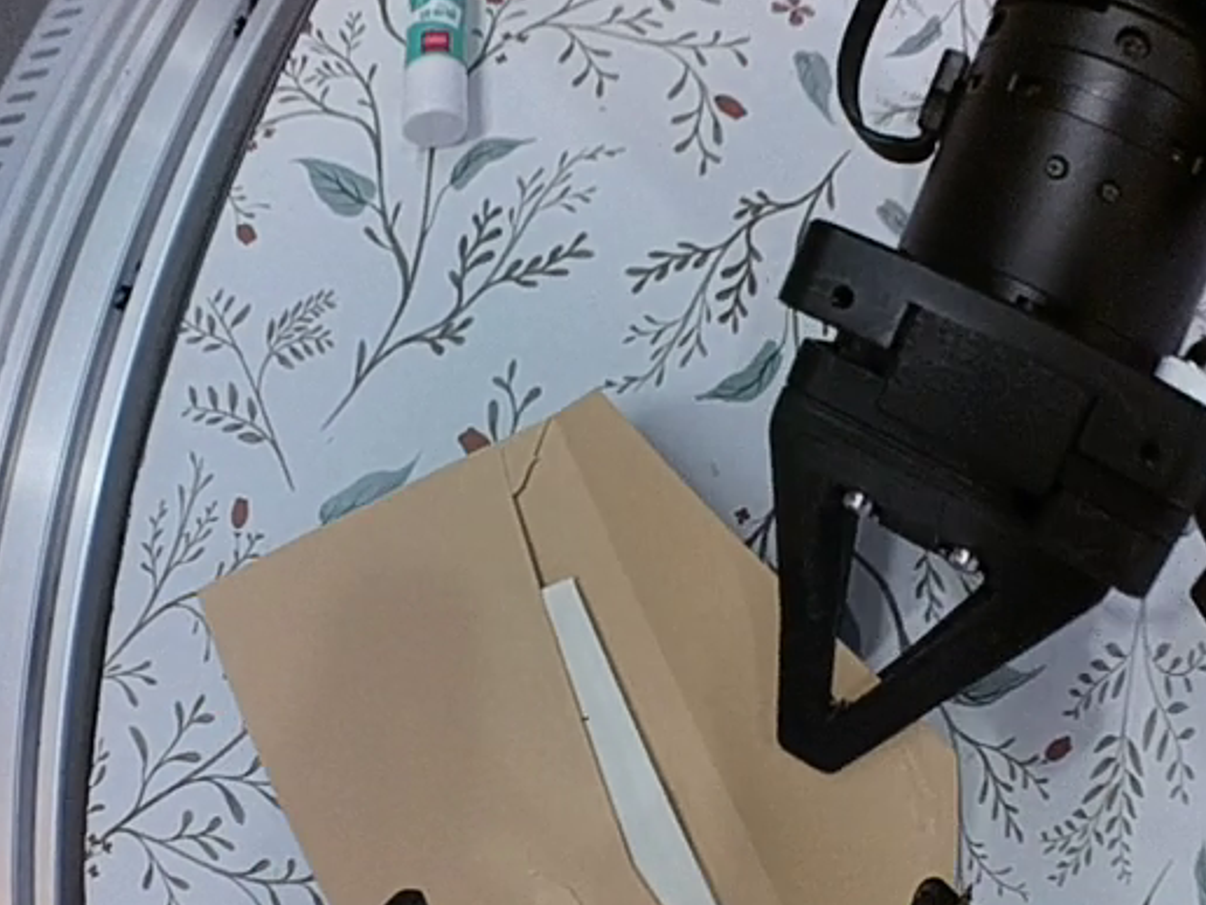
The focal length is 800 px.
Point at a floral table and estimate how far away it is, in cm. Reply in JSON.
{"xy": [608, 220], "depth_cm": 21.9}
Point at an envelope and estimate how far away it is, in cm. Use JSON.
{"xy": [410, 735], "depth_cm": 18.5}
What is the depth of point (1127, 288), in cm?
10.6
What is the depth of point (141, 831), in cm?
18.4
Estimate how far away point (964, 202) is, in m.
0.12
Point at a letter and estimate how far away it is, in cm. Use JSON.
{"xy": [643, 817], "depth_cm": 18.6}
